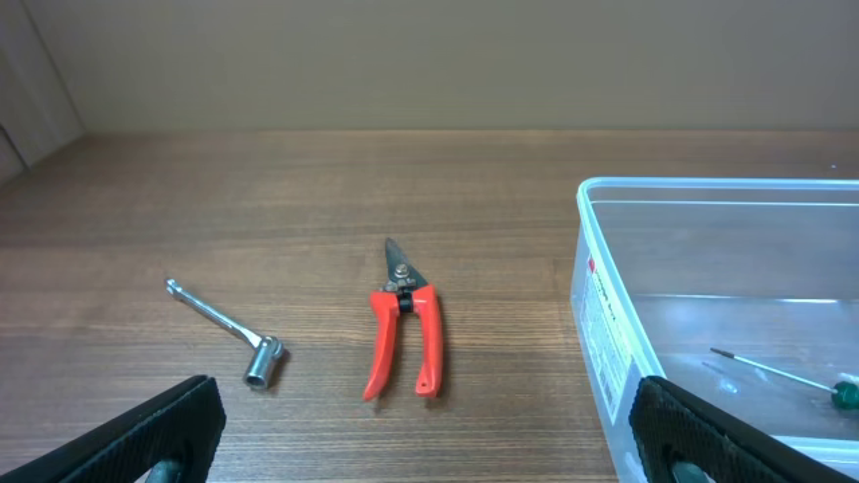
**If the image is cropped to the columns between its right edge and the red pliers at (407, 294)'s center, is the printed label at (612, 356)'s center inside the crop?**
yes

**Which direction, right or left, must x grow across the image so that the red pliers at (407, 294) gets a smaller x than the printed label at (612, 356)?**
right

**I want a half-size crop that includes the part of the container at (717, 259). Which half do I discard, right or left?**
left

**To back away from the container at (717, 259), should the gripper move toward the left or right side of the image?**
left

